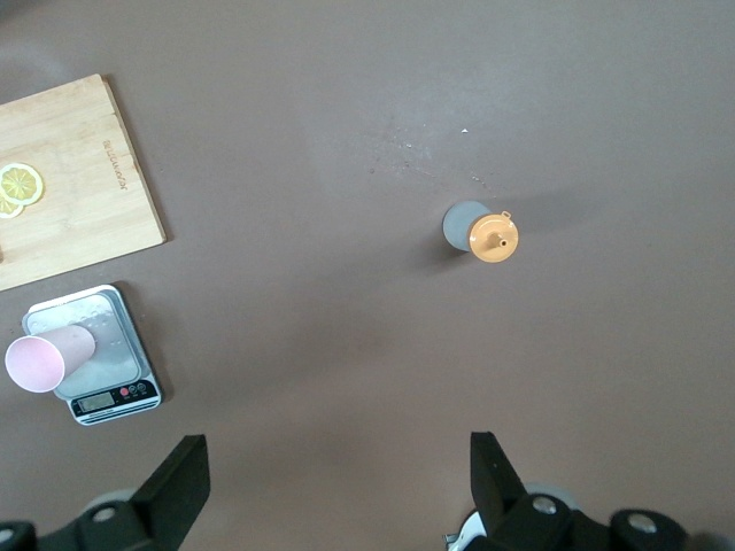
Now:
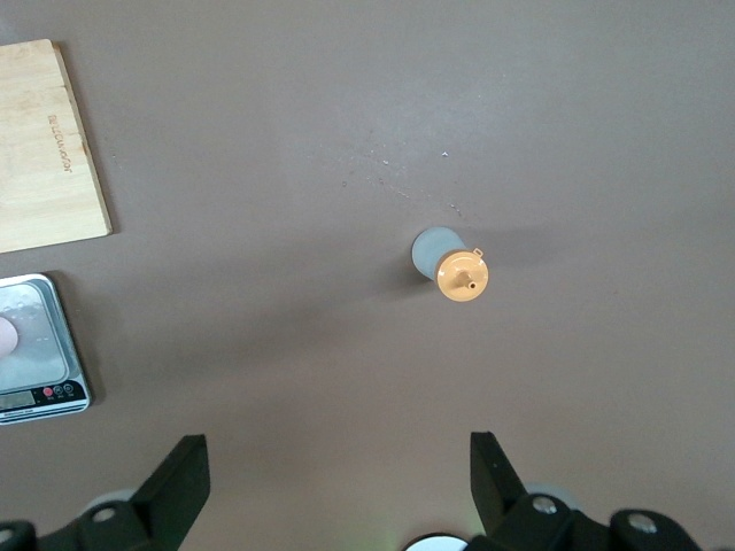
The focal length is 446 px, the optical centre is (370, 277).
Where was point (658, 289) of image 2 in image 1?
[693, 238]
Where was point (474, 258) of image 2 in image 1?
[503, 220]
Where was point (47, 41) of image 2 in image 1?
[97, 76]
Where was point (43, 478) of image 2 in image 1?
[127, 472]
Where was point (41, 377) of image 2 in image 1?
[118, 378]
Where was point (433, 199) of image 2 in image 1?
[458, 174]
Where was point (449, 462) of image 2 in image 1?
[501, 428]
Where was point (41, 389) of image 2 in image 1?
[119, 390]
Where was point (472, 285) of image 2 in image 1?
[503, 242]
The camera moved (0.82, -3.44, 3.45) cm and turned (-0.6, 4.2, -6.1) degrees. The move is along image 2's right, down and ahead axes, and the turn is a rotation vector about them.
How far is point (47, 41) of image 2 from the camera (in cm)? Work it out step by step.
Same point in image 1: (97, 76)
Lens distortion: small
Without the rotation = (97, 76) rotated by (0.6, -4.2, 6.1) degrees = (73, 29)
Parallax in x = 73 - 47 = 26 px
Pixels from centre = 73 - 370 = -297 px
Depth = (focal length × move right - pixels from centre × move ahead) / parallax = (446 × 0.82 - (-297) × 3.45) / 26 = (365.72 - (-1024.65)) / 26 = 1390.37 / 26 = 53.5 cm
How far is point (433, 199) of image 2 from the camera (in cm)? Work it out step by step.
Same point in image 1: (458, 174)
Lens distortion: small
Without the rotation = (458, 174) rotated by (0.6, -4.2, 6.1) degrees = (435, 179)
Parallax in y = 179 - 199 = -20 px
Pixels from centre = 179 - 277 = -98 px
Depth = (focal length × move down - pixels from centre × move ahead) / parallax = (446 × (-3.44) - (-98) × 3.45) / (-20) = (-1534.24 - (-338.1)) / (-20) = -1196.14 / (-20) = 59.8 cm
